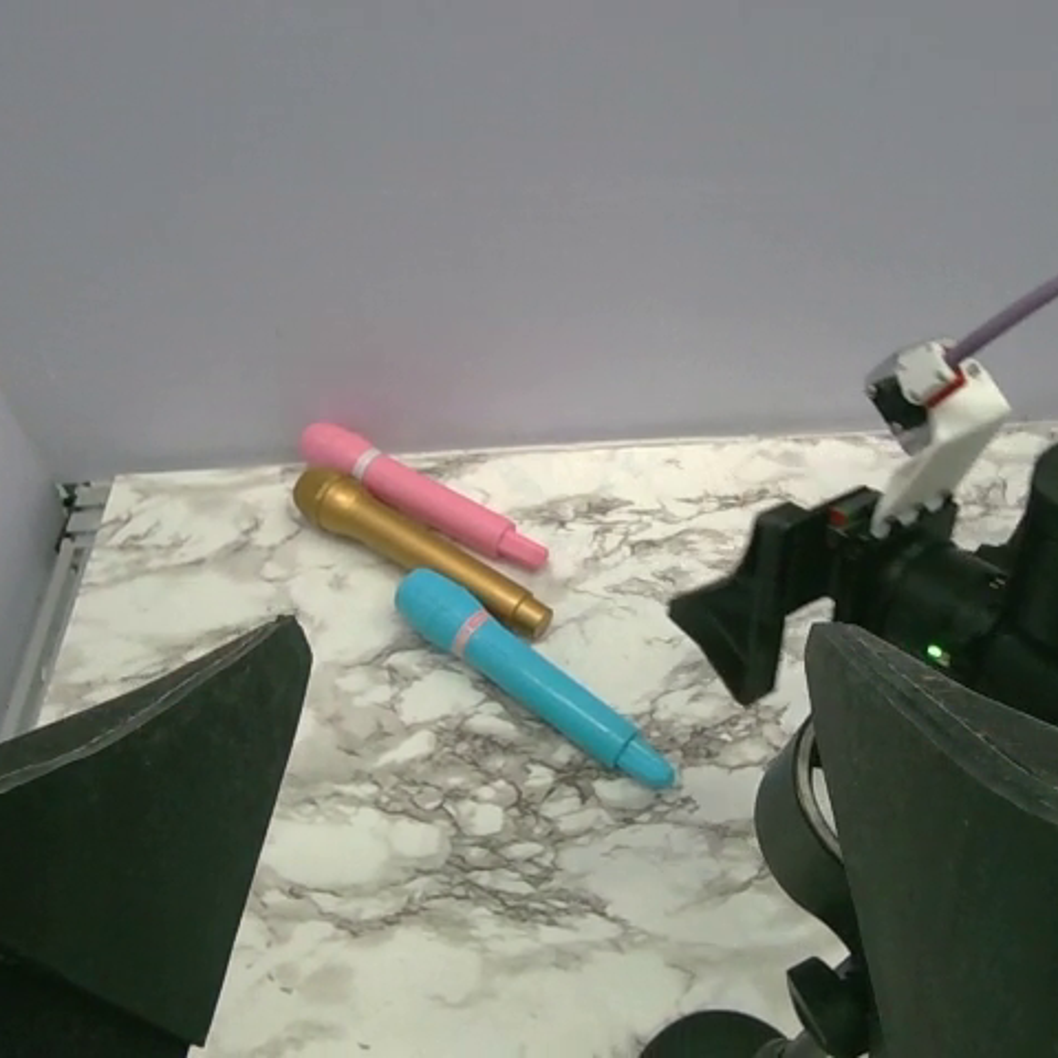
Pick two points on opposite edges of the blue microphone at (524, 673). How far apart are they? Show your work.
Physical span ~ 23.5 cm
Opposite edges: (401, 581), (671, 783)
Apparent span = sqrt((671 - 401)**2 + (783 - 581)**2) = 337 px
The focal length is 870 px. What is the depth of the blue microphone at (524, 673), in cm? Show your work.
Depth = focal length * physical span / apparent span = 870 * 23.5 / 337 = 60.7 cm
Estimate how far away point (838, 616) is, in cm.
38.7
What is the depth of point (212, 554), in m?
0.678
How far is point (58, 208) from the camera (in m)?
0.576
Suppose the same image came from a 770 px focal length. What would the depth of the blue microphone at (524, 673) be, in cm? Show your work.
Depth = focal length * physical span / apparent span = 770 * 23.5 / 337 = 53.7 cm
